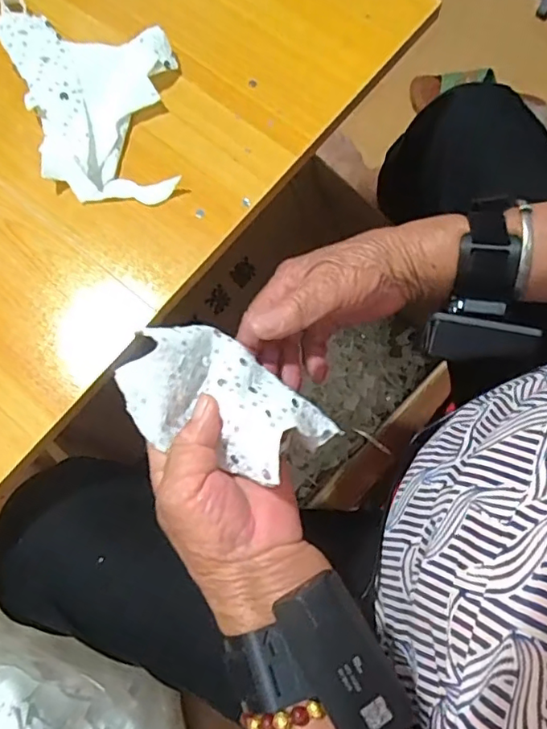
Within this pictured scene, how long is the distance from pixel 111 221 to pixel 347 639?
27.8 cm

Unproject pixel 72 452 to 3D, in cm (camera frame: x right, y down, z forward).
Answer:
(-15.3, 6.7, 42.3)

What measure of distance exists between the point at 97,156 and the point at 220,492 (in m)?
0.229

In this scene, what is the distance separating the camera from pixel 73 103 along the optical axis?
1.191 ft

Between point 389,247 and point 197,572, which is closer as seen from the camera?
point 197,572

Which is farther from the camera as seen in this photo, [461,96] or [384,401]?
[384,401]

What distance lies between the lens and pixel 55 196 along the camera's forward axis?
0.364 metres

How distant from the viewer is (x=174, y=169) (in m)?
0.366

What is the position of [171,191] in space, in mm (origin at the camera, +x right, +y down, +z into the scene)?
(-65, -111, 360)

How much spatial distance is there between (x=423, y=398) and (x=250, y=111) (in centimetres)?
36.8

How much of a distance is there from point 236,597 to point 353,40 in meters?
0.364

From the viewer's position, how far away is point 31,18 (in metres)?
0.385

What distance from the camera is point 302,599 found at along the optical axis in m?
0.230

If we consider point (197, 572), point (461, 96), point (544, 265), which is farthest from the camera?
point (461, 96)

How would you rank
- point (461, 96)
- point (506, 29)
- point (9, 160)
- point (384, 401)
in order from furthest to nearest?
point (506, 29) > point (384, 401) > point (461, 96) > point (9, 160)

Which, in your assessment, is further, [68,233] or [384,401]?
[384,401]

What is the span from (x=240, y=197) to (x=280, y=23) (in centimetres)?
13.7

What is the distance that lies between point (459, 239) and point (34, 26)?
1.037 feet

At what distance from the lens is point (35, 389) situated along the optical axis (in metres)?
0.333

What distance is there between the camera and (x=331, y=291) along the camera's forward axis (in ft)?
1.118

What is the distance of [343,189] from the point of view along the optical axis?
0.673 metres

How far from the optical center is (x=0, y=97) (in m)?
0.383

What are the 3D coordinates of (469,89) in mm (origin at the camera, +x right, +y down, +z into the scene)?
(163, -228, 468)
